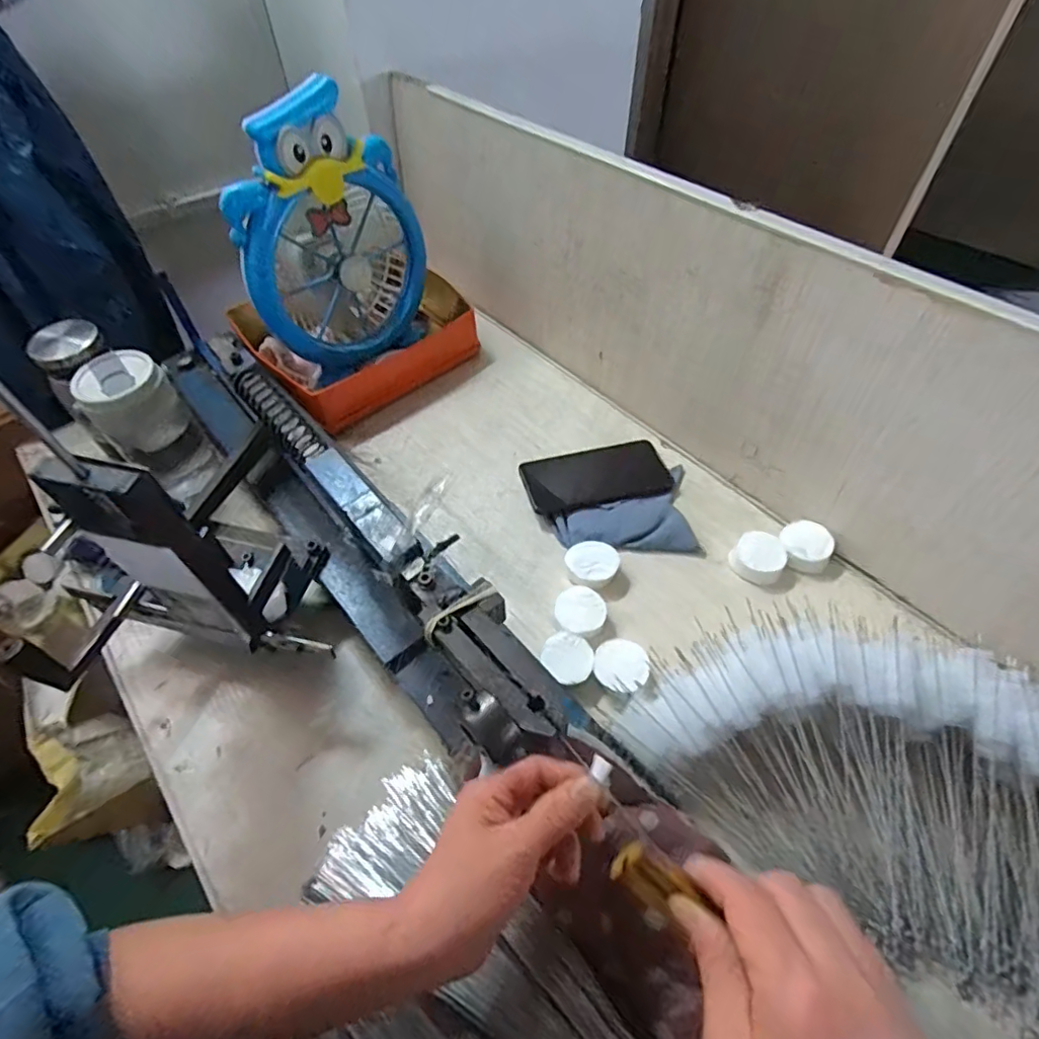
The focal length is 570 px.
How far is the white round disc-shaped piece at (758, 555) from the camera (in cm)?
56.6
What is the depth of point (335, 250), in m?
0.624
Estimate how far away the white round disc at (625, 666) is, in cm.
50.3
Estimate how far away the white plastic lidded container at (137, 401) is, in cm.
58.5
